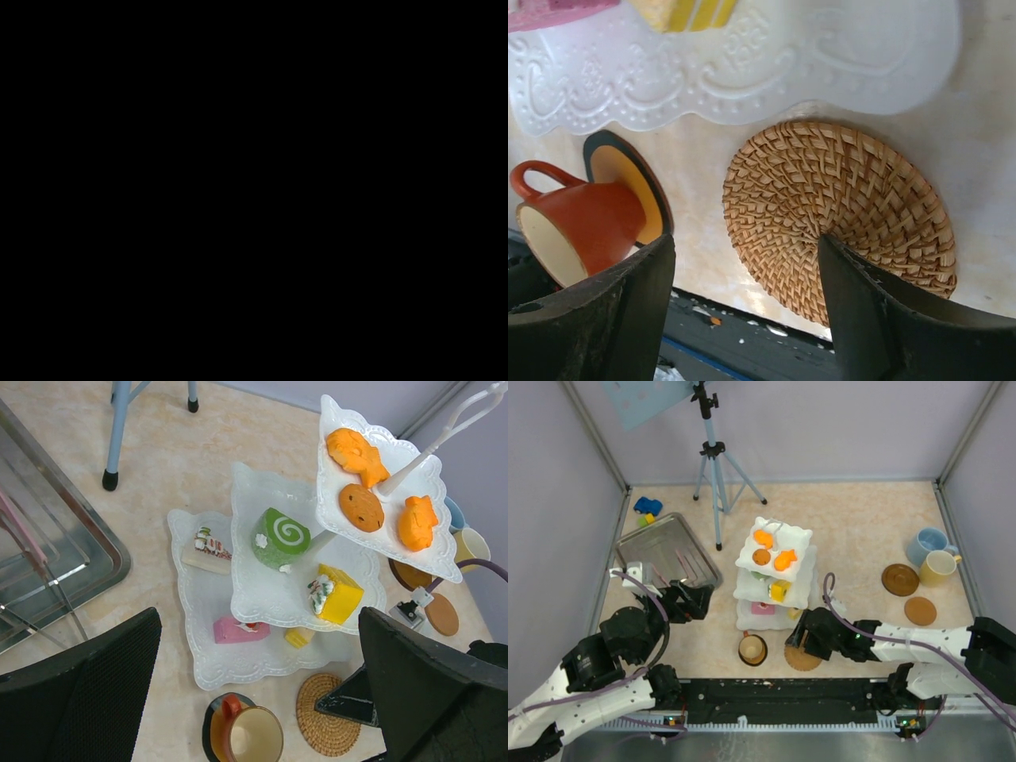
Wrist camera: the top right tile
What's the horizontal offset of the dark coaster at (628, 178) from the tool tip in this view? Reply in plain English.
I need to move sideways to line up with the dark coaster at (628, 178), and the move is 7.8 cm left.
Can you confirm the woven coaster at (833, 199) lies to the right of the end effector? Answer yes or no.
Yes.
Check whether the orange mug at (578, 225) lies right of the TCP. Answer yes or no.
No.
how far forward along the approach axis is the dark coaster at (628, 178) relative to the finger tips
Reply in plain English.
The forward distance from the fingertips along the gripper's axis to the dark coaster at (628, 178) is 6.8 cm.
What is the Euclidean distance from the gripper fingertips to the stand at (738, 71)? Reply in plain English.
From the fingertips, the distance to the stand at (738, 71) comes to 6.9 cm.
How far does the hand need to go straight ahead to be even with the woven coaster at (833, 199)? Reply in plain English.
For the fingertips to be even with the woven coaster at (833, 199), the arm must advance 0.6 cm.
